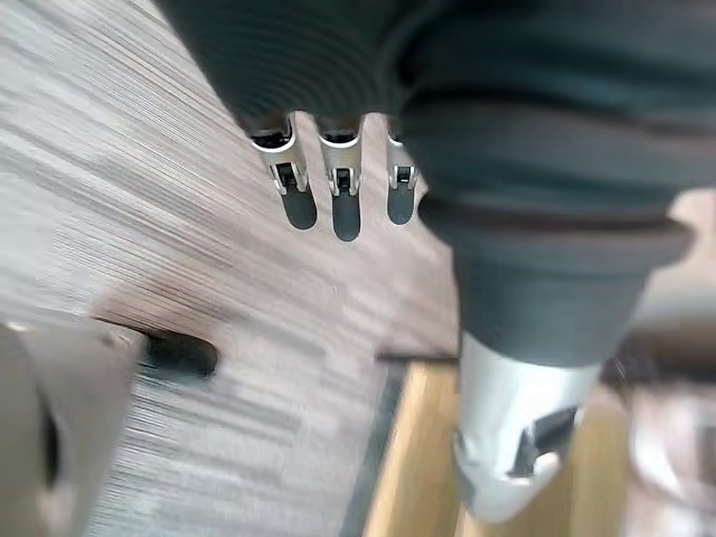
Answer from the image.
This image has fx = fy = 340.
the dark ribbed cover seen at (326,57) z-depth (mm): 61
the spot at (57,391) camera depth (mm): 200
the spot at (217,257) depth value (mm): 544
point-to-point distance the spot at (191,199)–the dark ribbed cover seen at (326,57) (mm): 551
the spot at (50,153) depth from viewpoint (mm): 449
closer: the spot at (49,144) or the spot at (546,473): spot at (546,473)
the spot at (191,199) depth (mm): 534
